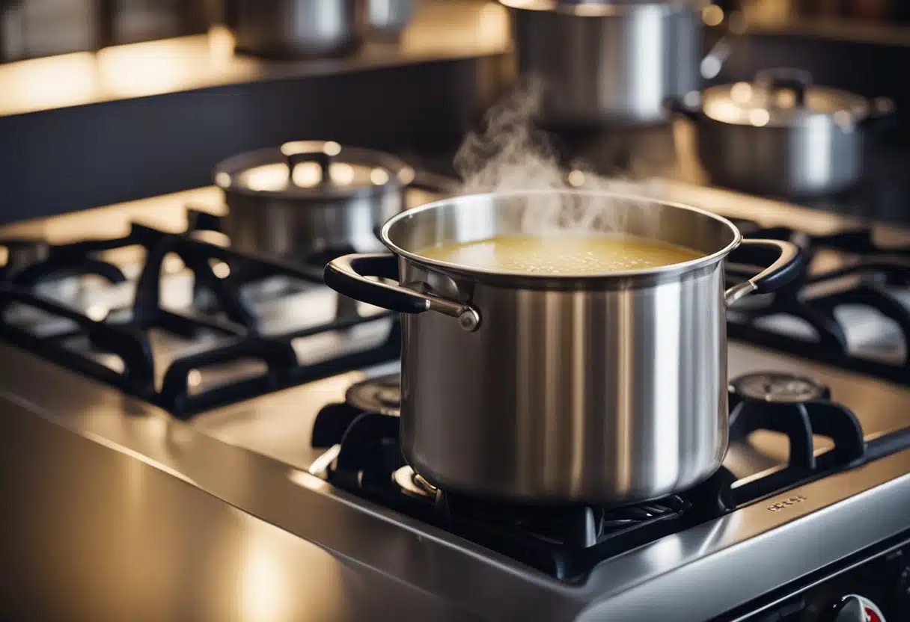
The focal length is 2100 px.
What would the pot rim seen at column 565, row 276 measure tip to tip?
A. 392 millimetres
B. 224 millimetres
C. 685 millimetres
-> B
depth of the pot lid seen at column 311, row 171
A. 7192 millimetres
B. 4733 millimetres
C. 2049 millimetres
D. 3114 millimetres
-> C
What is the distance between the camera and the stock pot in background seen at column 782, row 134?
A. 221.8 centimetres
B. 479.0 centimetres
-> A
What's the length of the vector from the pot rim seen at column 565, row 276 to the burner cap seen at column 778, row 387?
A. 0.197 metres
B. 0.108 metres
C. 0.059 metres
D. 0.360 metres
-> D
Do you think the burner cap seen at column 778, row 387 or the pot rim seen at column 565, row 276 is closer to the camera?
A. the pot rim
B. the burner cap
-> A
